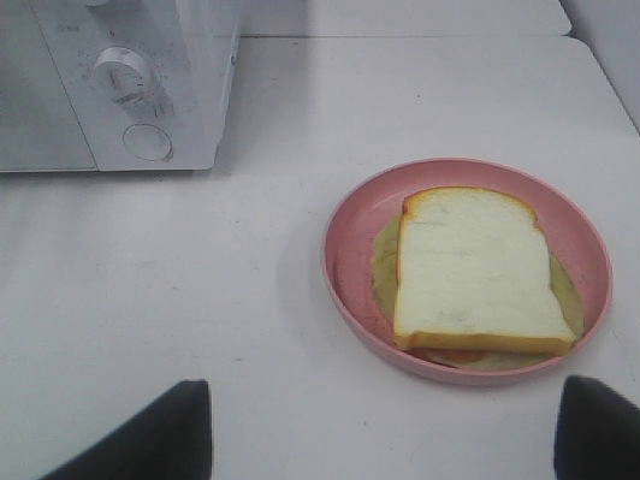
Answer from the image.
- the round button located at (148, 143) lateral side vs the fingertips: Left
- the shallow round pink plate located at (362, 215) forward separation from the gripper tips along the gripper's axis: 363 millimetres
